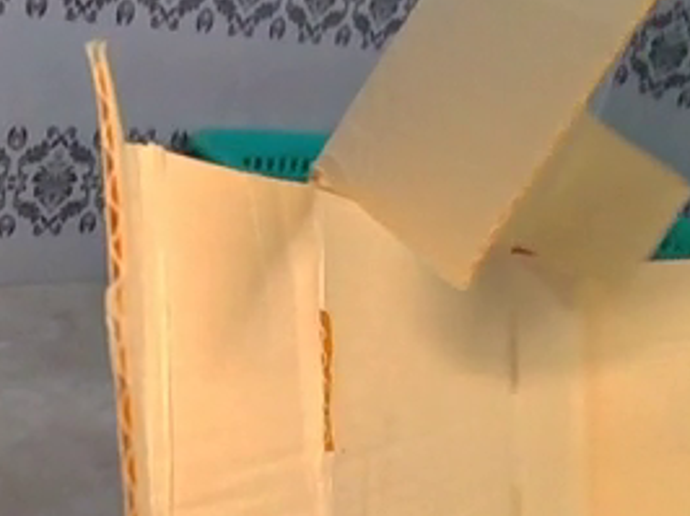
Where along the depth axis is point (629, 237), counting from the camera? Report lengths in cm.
About 25 centimetres.

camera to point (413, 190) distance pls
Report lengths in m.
About 0.14 metres.

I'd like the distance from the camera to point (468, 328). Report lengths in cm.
About 20 centimetres.

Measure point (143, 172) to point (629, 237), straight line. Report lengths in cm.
About 17 centimetres.

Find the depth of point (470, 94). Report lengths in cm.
About 14 centimetres.

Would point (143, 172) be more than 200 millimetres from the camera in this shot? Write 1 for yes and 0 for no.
0

